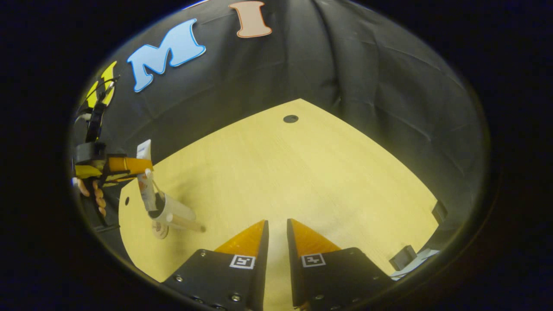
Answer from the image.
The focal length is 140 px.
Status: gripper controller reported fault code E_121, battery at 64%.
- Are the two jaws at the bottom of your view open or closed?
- They are open, with a gap between them.
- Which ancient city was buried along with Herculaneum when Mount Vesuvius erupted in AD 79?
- Pompeii
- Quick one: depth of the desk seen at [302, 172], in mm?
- Roughly 320 mm from the viewpoint.
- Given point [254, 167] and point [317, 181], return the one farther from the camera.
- Point [254, 167] is more distant.
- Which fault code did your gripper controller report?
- The gripper controller reported fault code E_121.
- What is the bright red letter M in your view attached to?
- The M is blue, and it's on the dark fabric.
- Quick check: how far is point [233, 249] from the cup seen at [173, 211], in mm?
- Approximately 226 mm.
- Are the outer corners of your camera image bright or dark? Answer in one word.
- Dark
